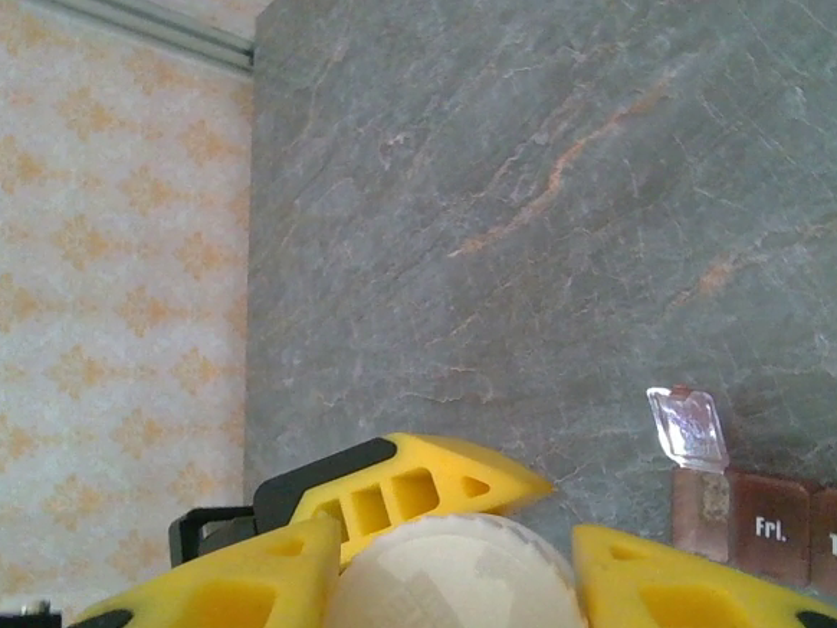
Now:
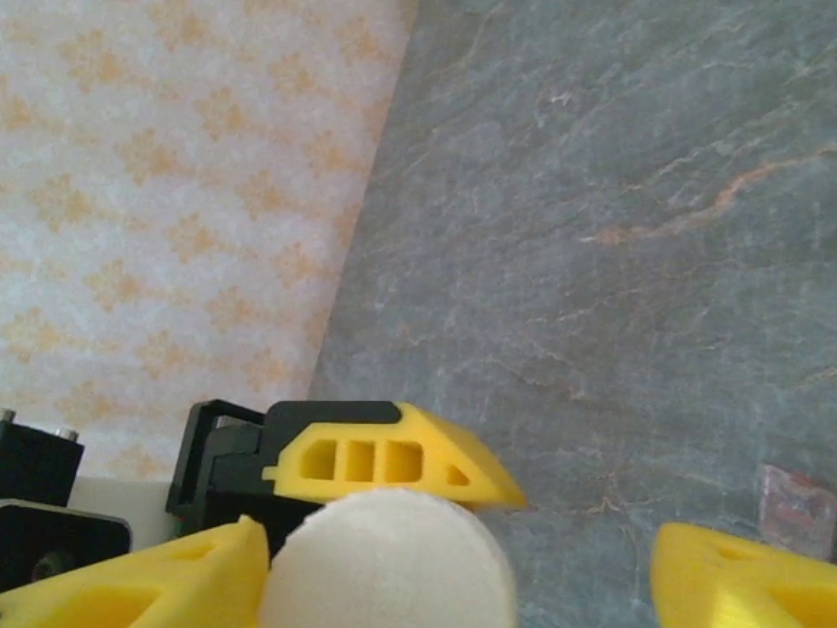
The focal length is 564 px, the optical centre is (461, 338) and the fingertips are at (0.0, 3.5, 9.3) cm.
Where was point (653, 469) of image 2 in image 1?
[572, 438]
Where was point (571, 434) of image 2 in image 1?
[493, 435]
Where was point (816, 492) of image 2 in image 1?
[692, 397]
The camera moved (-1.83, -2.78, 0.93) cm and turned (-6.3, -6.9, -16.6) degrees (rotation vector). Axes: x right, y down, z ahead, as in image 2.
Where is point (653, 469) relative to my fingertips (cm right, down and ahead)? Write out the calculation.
Same point in image 1: (572, 438)
Lens distortion: small
Corrected for the turn = (572, 438) rotated by (6.3, 6.9, 16.6) degrees = (616, 415)
Parallax in y = 415 - 469 = -54 px
Pixels from centre = 415 - 338 = 77 px
Depth = (focal length × move down - pixels from centre × move ahead) / parallax = (564 × (-2.78) - 77 × 0.93) / (-54) = (-1567.92 - 71.61) / (-54) = -1639.53 / (-54) = 30.4 cm
Right of the camera = (x - centre x) × depth / focal length = (653 - 461) × 30.4 / 564 = 10.3 cm
Down from the camera = (y - centre y) × depth / focal length = (469 - 338) × 30.4 / 564 = 7.1 cm
From the fingertips = (right, down, depth) - fingertips = (10.3, 7.1, 30.4) - (0.0, 3.5, 9.3) = (10.3, 3.6, 21.1) cm
Between the fingers? no
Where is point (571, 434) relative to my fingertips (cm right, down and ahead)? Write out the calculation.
Same point in image 1: (493, 435)
Lens distortion: small
Corrected for the turn = (493, 435) rotated by (6.3, 6.9, 16.6) degrees = (540, 388)
Parallax in y = 388 - 434 = -46 px
Pixels from centre = 388 - 338 = 50 px
Depth = (focal length × move down - pixels from centre × move ahead) / parallax = (564 × (-2.78) - 50 × 0.93) / (-46) = (-1567.92 - 46.5) / (-46) = -1614.42 / (-46) = 35.1 cm
Right of the camera = (x - centre x) × depth / focal length = (571 - 461) × 35.1 / 564 = 6.8 cm
Down from the camera = (y - centre y) × depth / focal length = (434 - 338) × 35.1 / 564 = 6.0 cm
From the fingertips = (right, down, depth) - fingertips = (6.8, 6.0, 35.1) - (0.0, 3.5, 9.3) = (6.8, 2.5, 25.8) cm
Between the fingers? no
